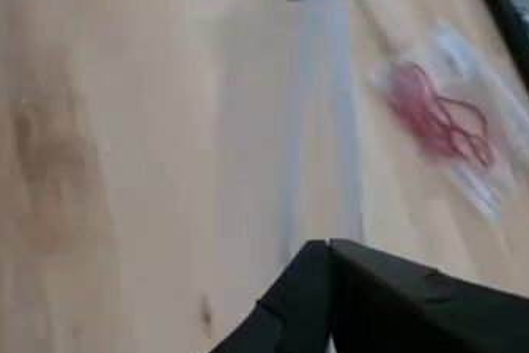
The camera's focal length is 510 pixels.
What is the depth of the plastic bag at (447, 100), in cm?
47.7
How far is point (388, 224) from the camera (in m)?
0.388
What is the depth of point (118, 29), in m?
0.346
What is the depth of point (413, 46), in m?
0.483
